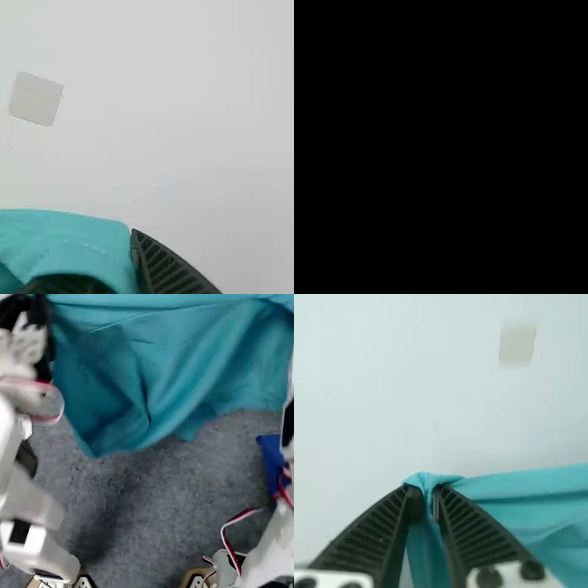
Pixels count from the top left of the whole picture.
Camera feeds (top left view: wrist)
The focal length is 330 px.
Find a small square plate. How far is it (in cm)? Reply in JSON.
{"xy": [36, 98], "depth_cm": 42.8}
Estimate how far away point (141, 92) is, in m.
0.46
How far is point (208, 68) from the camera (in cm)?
46.8
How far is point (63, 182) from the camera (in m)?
0.47
